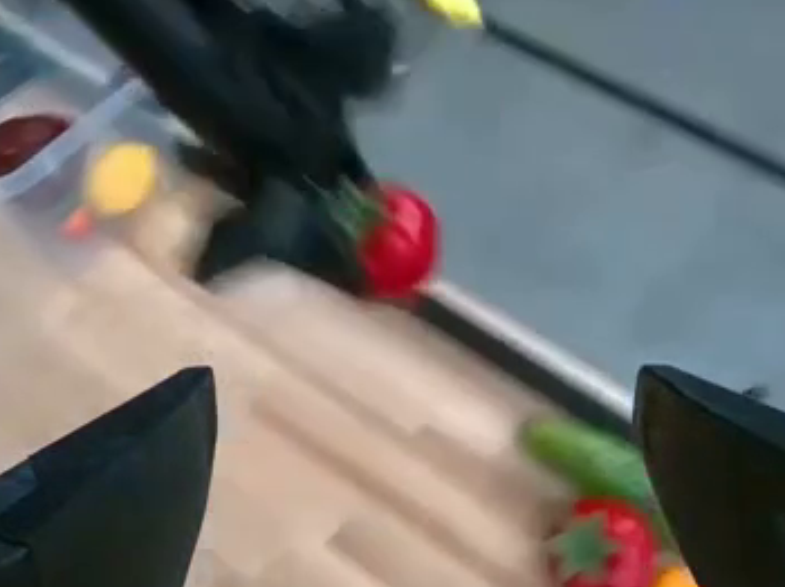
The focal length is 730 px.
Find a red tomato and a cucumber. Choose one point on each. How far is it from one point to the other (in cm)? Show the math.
Red tomato: at (604, 547), depth ≈ 44.3 cm
Cucumber: at (593, 460), depth ≈ 50.3 cm
Difference in the image plane ≈ 4.0 cm
Depth difference = 50.3 - 44.3 = 6.0 cm
Total distance = √(difference in the image plane² + depth difference²) = √(4.0² + 6.0²) = 7.2 cm
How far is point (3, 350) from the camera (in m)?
0.570
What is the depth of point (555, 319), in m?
1.580
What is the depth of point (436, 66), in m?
1.992
